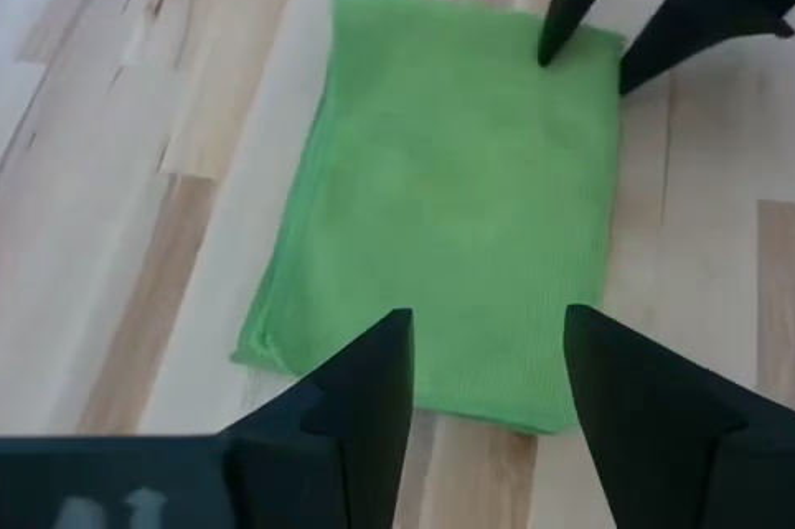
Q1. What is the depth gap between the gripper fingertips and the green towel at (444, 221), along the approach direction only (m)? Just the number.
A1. 0.14

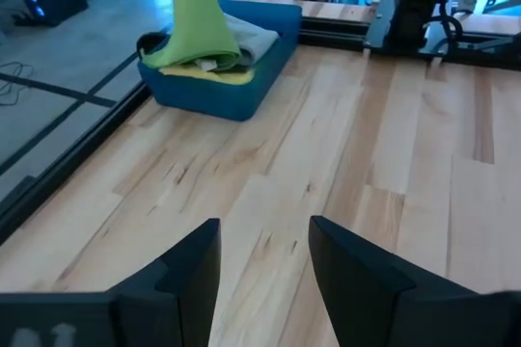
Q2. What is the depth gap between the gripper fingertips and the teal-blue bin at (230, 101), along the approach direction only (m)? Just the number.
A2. 0.34

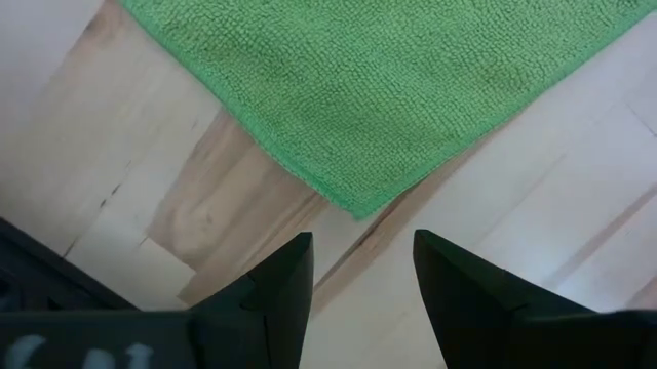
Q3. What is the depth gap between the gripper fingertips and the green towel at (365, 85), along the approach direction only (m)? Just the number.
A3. 0.04

